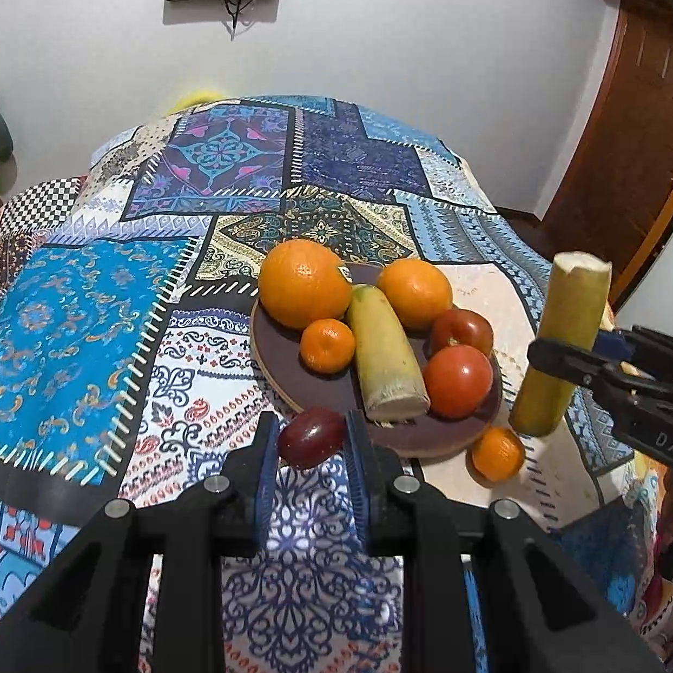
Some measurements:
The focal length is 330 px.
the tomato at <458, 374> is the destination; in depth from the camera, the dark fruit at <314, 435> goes farther
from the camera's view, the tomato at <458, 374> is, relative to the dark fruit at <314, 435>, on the right.
